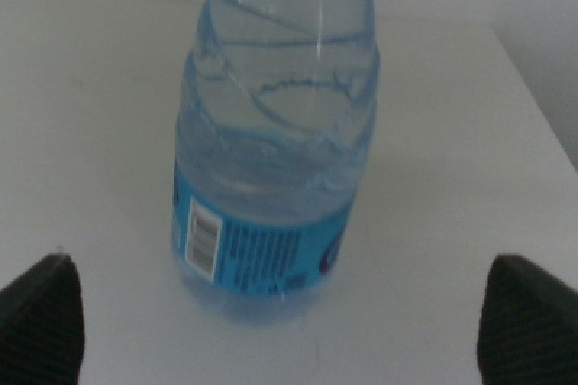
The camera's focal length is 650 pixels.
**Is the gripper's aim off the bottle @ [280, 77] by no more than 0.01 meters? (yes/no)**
No

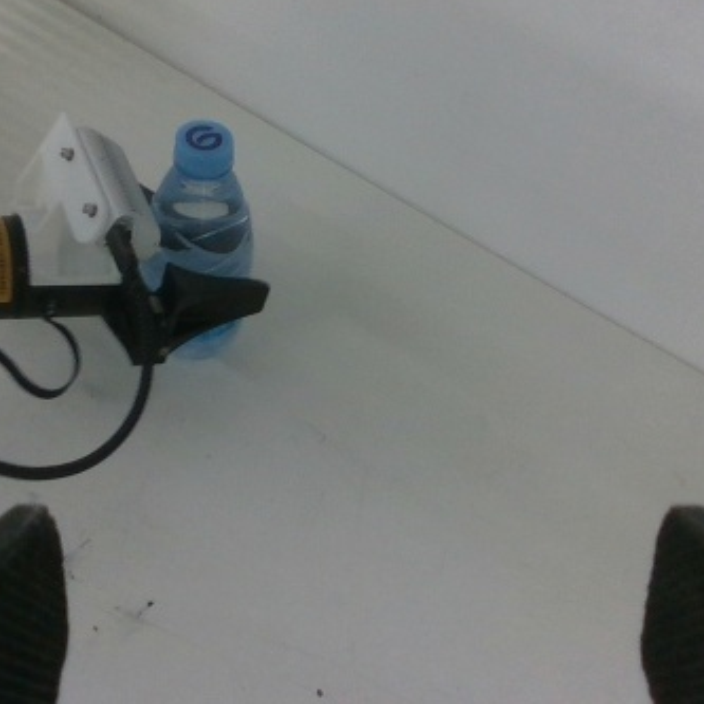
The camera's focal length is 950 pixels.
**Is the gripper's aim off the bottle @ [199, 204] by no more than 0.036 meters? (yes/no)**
No

